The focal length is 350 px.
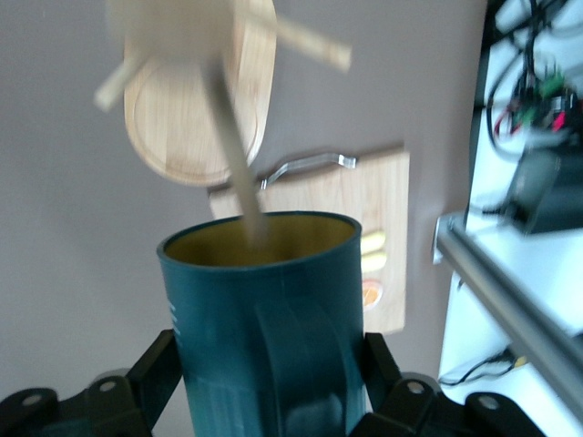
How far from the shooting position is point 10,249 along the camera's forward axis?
407 mm

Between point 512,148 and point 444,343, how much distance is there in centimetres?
41.7

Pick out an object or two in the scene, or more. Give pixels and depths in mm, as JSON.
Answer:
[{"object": "pale wooden stick", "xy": [232, 146], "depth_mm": 374}, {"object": "cup", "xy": [264, 309], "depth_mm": 106}]

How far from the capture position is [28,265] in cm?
42.2

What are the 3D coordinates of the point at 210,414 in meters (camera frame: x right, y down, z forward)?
(-0.029, 0.066, 0.121)

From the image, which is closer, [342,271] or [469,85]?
[342,271]

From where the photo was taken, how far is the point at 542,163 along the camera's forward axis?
0.447 meters

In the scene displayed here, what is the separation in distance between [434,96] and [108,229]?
40.7 centimetres

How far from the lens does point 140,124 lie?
347mm

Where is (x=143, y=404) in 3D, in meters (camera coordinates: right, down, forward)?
(-0.050, 0.061, 0.117)

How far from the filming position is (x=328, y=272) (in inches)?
4.41

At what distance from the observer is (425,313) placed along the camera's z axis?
621 mm

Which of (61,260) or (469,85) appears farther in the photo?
(61,260)

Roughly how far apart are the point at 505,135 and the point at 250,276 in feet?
1.531

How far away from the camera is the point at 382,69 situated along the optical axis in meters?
0.370

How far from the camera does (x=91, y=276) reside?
1.471 feet

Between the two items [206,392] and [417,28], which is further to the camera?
[417,28]

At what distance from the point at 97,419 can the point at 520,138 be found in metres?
0.533
